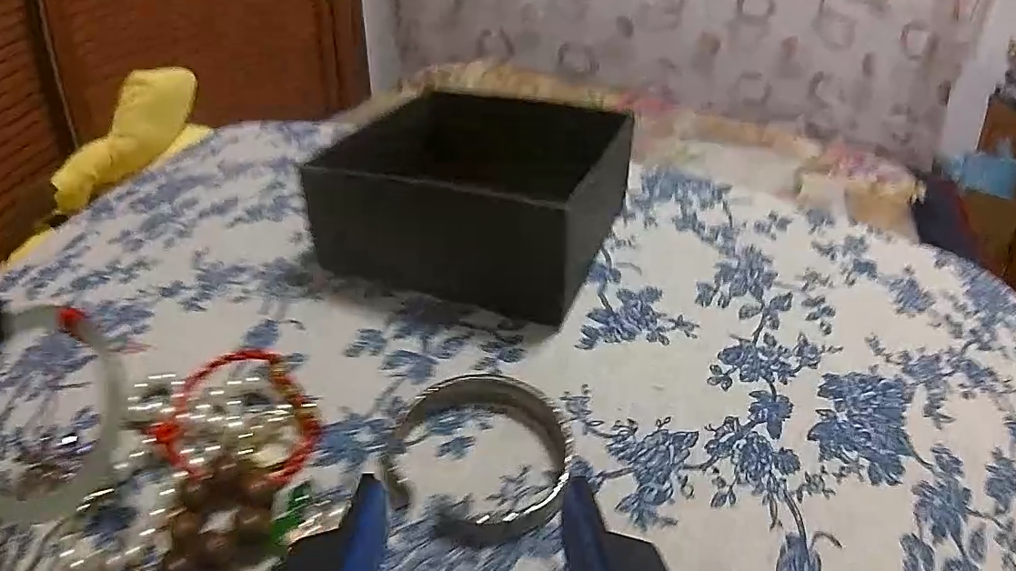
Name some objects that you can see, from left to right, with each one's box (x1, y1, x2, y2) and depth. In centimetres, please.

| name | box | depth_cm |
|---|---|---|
| yellow plush toy | [52, 67, 197, 215] | 57.1 |
| red string bracelet | [151, 349, 322, 486] | 18.2 |
| black box | [301, 92, 634, 326] | 20.3 |
| silver cuff bracelet | [382, 375, 575, 546] | 20.4 |

